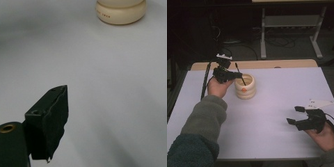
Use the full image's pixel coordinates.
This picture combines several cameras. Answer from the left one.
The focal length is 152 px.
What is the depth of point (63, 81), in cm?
21.7
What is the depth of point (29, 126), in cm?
6.8
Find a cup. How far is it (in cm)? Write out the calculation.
Pixel: (121, 10)
Edge pixels: (96, 12), (145, 12)
Apparent size = 145 - 96 = 49 px
Actual size ~ 9.2 cm
Depth = focal length * actual size / apparent size = 152 * 9.2 / 49 = 28.5 cm
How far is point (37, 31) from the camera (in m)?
0.310
